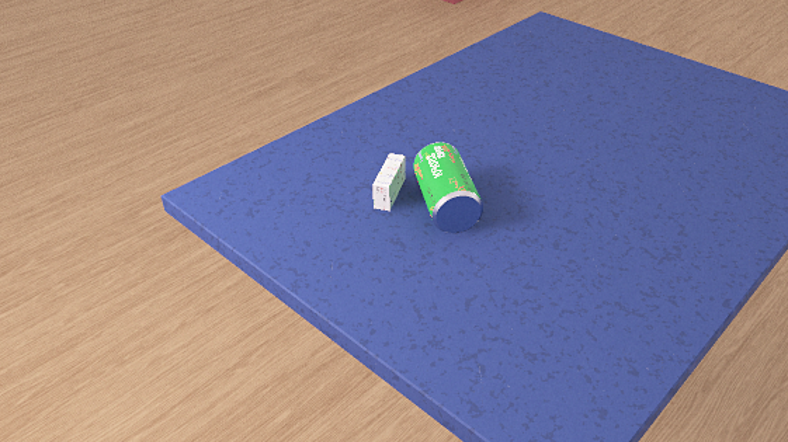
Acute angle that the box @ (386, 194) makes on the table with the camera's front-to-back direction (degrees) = 17
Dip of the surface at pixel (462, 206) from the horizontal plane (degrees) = 90
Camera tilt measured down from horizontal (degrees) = 39
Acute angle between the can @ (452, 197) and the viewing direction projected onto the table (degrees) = 10
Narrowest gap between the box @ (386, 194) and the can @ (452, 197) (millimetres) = 15
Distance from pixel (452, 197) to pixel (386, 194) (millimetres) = 102
